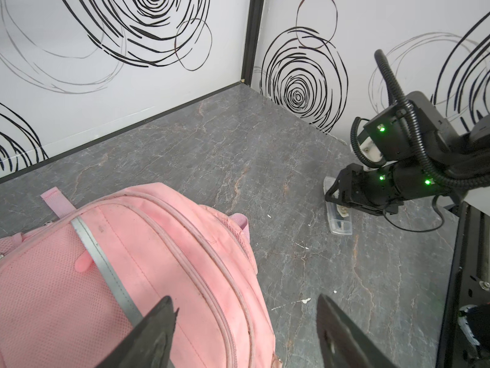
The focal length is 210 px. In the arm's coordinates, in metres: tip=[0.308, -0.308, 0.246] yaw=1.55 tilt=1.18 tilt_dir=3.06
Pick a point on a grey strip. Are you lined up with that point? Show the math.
Grey strip: at (131, 311)
Going straight down, the gripper lands at: (227, 339)
Offset right in the picture ≈ -0.084 m
Offset up in the picture ≈ 0.017 m
Picture right, in the arm's axes = (cos(yaw), sin(yaw)) = (cos(1.55), sin(1.55)) = (0.021, 1.000)
Picture up, in the arm's axes = (-sin(yaw), cos(yaw)) = (-1.000, 0.021)
Move = offset right × picture right + offset up × picture up = -0.084 × (0.021, 1.000) + 0.017 × (-1.000, 0.021) = (-0.019, -0.084) m
Goal = tip + move = (0.308, -0.308) + (-0.019, -0.084) = (0.289, -0.392) m
Distance to move = √((-0.019)² + (-0.084)²) = 0.086 m
Lined up (within 0.02 m)? 0.086 ≥ 0.02, so no
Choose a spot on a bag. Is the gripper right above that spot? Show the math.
Bag: at (63, 284)
Going straight down, the gripper lands at: (227, 339)
Offset right in the picture ≈ -0.159 m
Offset up in the picture ≈ 0.042 m
Picture right, in the arm's axes = (cos(yaw), sin(yaw)) = (cos(1.55), sin(1.55)) = (0.021, 1.000)
Picture up, in the arm's axes = (-sin(yaw), cos(yaw)) = (-1.000, 0.021)
Move = offset right × picture right + offset up × picture up = -0.159 × (0.021, 1.000) + 0.042 × (-1.000, 0.021) = (-0.045, -0.158) m
Goal = tip + move = (0.308, -0.308) + (-0.045, -0.158) = (0.263, -0.466) m
Distance to move = √((-0.045)² + (-0.158)²) = 0.164 m
Lined up (within 0.02 m)? 0.164 ≥ 0.02, so no
